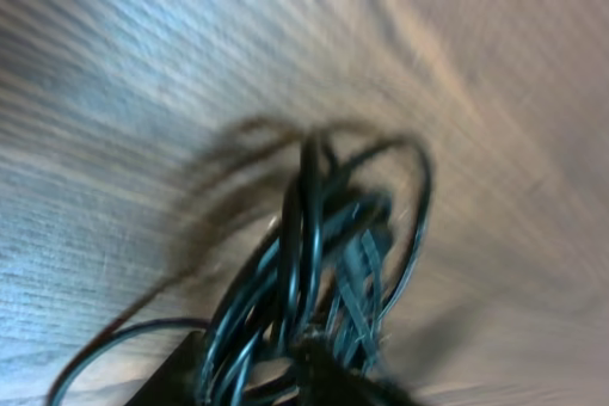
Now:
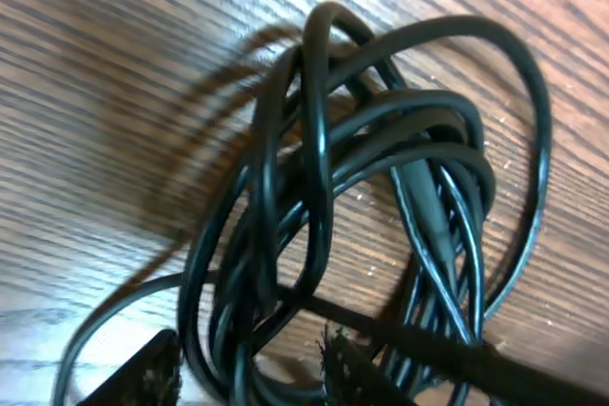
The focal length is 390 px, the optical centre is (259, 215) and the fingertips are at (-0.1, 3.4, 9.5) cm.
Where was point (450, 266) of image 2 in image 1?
[360, 292]
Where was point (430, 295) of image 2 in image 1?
[346, 312]
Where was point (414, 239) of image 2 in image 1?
[339, 276]
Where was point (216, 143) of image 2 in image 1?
[201, 208]
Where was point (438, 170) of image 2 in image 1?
[363, 237]
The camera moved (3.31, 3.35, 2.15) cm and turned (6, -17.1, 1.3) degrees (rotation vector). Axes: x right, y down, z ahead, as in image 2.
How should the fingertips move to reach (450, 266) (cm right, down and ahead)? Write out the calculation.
Same point in image 1: (360, 292)
Lens distortion: small
Corrected for the turn = (360, 292) rotated by (-6, 17.1, -1.3) degrees = (507, 346)
Shift in y = 346 - 266 = 80 px
Pixels from centre = 346 - 215 = 131 px
Depth = (focal length · move down - pixels from centre · move ahead) / shift = (390 · 3.35 - 131 · 2.15) / 80 = (1306.5 - 281.65) / 80 = 1024.85 / 80 = 12.8 cm
Right of the camera = (x - centre x) · depth / focal length = (450 - 259) · 12.8 / 390 = 6.3 cm
Down from the camera = (y - centre y) · depth / focal length = (266 - 215) · 12.8 / 390 = 1.7 cm
From the fingertips = (right, down, depth) - fingertips = (6.3, 1.7, 12.8) - (-0.1, 3.4, 9.5) = (6.4, -1.7, 3.3) cm
Between the fingers? no
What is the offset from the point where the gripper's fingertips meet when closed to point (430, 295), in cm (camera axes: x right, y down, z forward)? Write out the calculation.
Same point in image 1: (346, 312)
Lens distortion: small
Corrected for the turn = (346, 312) rotated by (-6, 17.1, -1.3) degrees = (490, 369)
Shift in y = 369 - 295 = 74 px
Pixels from centre = 369 - 215 = 154 px
Depth = (focal length · move down - pixels from centre · move ahead) / shift = (390 · 3.35 - 154 · 2.15) / 74 = (1306.5 - 331.1) / 74 = 975.4 / 74 = 13.2 cm
Right of the camera = (x - centre x) · depth / focal length = (430 - 259) · 13.2 / 390 = 5.8 cm
Down from the camera = (y - centre y) · depth / focal length = (295 - 215) · 13.2 / 390 = 2.7 cm
From the fingertips = (right, down, depth) - fingertips = (5.8, 2.7, 13.2) - (-0.1, 3.4, 9.5) = (5.9, -0.7, 3.7) cm
Between the fingers? no
